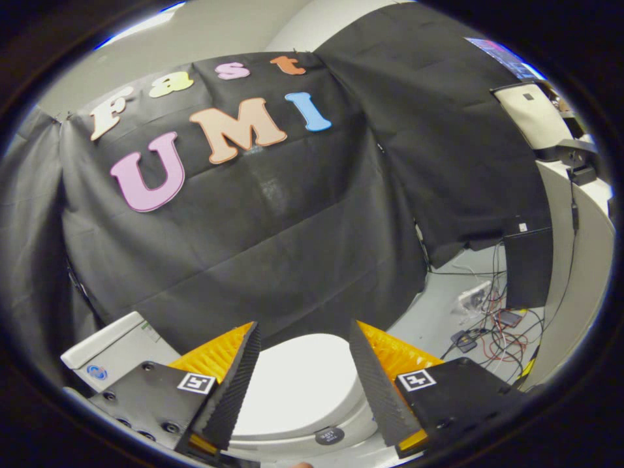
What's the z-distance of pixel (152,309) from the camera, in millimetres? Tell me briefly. 565 mm from the camera.
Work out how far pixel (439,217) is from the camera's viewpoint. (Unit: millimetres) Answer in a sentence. I'd say 1041 mm.
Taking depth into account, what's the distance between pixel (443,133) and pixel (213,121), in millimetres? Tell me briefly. Around 1080 mm, point to point.
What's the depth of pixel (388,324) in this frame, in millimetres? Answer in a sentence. That's 915 mm.
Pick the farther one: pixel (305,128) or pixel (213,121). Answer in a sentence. Pixel (305,128) sits farther back.
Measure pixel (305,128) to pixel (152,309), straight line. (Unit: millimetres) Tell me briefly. 1060 mm
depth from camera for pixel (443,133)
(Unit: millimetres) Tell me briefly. Maybe 825 mm.
